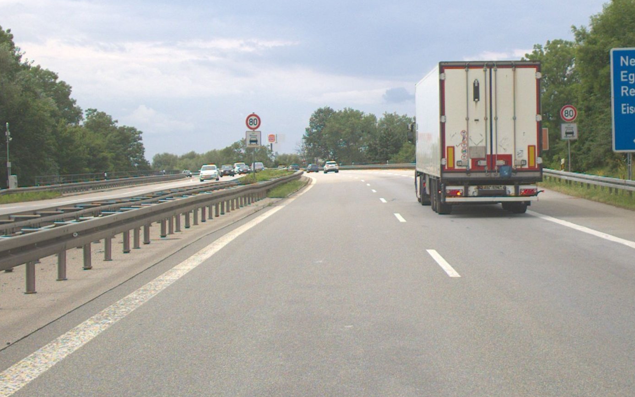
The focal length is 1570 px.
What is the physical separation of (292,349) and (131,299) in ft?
15.5

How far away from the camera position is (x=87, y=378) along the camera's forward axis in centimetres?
1099

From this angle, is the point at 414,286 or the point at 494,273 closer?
the point at 414,286

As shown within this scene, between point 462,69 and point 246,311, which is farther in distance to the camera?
point 462,69

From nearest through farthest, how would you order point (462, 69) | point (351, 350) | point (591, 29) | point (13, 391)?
point (13, 391)
point (351, 350)
point (462, 69)
point (591, 29)

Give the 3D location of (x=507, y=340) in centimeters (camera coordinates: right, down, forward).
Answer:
(160, 119, 1326)

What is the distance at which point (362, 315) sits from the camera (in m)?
15.4

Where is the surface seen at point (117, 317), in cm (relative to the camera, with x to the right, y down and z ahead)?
(-191, 113, 1508)

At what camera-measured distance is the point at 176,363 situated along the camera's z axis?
11.8m

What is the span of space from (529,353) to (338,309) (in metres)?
3.77

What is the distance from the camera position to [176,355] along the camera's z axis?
1222 centimetres

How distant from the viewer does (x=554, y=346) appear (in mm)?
12837

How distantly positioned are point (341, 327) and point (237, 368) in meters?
2.89

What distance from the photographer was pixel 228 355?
12313 millimetres

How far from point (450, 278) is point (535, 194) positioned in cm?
1897

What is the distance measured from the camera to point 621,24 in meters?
78.7

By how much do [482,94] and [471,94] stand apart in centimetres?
26

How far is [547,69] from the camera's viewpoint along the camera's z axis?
1522 inches

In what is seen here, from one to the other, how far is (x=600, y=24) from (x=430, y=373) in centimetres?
6973

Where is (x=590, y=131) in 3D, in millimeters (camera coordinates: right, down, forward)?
(12388, -3042, 71193)

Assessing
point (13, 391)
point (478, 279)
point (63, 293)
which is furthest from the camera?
point (478, 279)

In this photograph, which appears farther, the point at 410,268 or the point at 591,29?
the point at 591,29

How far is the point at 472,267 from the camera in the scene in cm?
2211
